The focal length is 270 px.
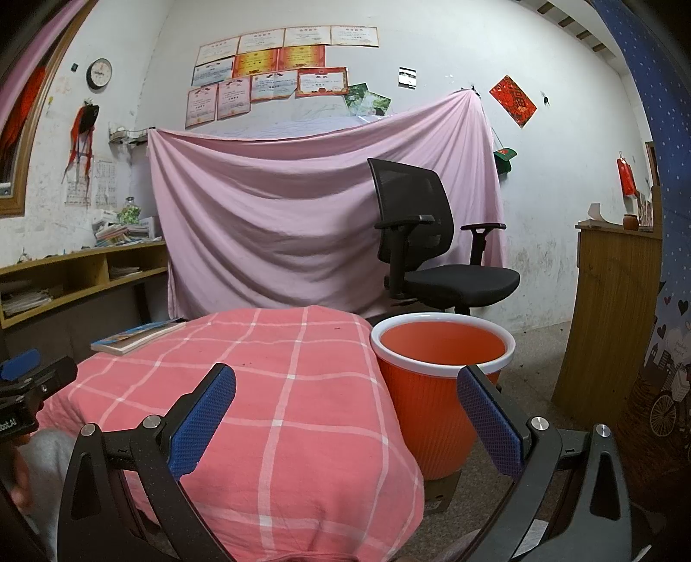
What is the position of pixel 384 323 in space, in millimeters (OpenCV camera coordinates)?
(87, 72, 542)

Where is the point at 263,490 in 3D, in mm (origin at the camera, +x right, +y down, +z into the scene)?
(-57, 146, 144)

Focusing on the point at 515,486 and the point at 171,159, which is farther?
the point at 171,159

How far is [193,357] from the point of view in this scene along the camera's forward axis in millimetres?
343

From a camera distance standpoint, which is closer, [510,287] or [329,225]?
[510,287]

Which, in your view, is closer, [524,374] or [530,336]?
[524,374]

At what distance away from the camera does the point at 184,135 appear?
105.5 cm

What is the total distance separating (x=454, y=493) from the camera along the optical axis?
1.662 ft

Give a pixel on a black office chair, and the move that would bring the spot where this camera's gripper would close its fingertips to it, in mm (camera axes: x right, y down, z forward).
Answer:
(432, 243), offset (427, -253, 1073)

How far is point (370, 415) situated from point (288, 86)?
154.2 centimetres

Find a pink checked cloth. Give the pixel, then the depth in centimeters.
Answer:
(276, 388), 28.2 centimeters

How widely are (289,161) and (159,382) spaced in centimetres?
116.5

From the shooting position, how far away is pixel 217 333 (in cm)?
45.5

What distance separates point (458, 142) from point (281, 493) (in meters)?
1.565

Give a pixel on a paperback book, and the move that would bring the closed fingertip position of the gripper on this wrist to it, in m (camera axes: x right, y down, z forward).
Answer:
[136,335], offset (-0.433, 0.062, 0.296)

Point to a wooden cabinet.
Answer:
[604, 310]

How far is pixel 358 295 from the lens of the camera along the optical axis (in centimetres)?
129.9

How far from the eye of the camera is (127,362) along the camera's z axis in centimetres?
31.6

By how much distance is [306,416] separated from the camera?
0.234 metres

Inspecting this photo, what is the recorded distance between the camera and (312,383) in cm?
29.8

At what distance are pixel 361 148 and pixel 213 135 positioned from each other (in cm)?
80.4
